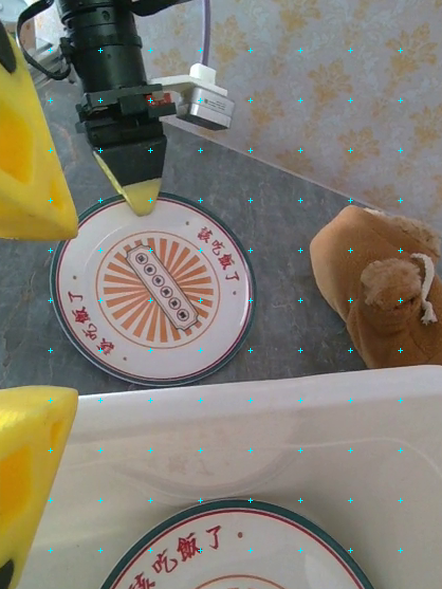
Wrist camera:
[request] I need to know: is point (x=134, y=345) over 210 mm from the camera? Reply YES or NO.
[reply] YES
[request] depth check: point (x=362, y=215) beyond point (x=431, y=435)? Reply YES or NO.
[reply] YES
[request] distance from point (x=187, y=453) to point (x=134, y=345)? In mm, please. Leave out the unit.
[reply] 190
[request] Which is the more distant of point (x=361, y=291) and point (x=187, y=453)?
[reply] point (x=361, y=291)
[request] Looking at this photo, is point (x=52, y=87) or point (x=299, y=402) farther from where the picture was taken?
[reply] point (x=52, y=87)
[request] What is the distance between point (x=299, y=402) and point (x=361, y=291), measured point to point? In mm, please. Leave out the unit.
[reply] 180
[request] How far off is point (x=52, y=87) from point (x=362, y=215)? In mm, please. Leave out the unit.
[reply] 448
